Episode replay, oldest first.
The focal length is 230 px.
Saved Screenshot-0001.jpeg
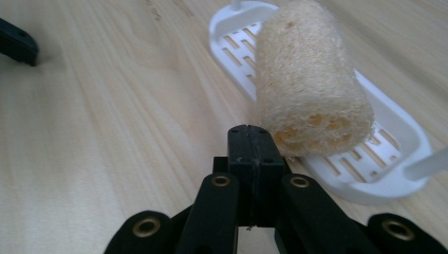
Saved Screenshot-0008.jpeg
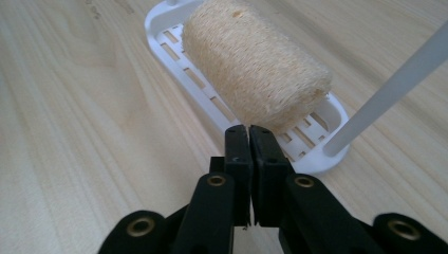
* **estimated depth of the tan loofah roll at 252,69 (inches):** 4.4
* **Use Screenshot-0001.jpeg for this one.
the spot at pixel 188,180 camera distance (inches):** 4.9
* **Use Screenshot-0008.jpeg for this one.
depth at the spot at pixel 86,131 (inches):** 5.4
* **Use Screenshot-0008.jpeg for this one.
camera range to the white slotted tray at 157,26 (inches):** 6.9
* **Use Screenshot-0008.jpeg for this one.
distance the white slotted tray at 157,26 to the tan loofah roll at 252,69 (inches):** 4.0
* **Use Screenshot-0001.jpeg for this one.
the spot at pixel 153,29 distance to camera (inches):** 7.3
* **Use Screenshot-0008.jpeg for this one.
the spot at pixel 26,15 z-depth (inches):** 7.4
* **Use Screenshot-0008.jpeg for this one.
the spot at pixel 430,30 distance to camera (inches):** 8.2
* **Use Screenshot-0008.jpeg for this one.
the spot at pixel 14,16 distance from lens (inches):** 7.3
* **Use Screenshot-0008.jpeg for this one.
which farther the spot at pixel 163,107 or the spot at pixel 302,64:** spot at pixel 163,107
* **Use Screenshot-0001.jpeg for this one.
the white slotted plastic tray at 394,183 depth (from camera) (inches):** 4.4
